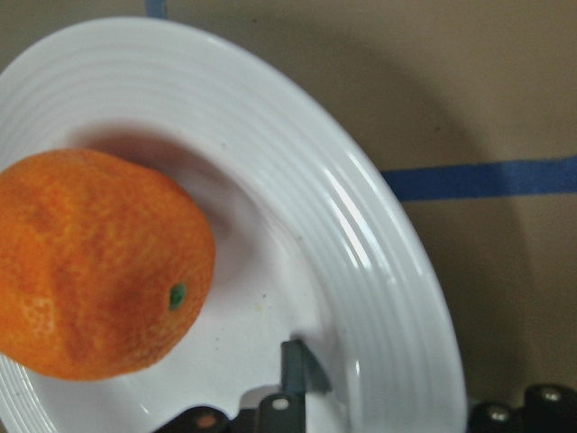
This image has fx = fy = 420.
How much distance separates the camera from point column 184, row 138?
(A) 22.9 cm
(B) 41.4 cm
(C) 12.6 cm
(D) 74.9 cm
C
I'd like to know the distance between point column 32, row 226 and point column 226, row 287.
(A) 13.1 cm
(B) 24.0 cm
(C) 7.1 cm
C
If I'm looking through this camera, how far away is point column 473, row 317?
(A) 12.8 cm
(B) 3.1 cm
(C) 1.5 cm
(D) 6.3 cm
A
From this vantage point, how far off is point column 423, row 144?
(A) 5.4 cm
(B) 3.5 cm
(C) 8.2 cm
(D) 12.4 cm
D
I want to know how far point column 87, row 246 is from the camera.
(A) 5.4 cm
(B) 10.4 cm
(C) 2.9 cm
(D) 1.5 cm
B
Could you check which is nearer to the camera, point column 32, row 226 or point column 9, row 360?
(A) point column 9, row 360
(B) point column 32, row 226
B
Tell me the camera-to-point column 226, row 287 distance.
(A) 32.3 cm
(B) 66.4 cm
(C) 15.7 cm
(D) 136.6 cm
C
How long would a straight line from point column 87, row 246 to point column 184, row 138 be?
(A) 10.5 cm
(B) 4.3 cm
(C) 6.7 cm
B
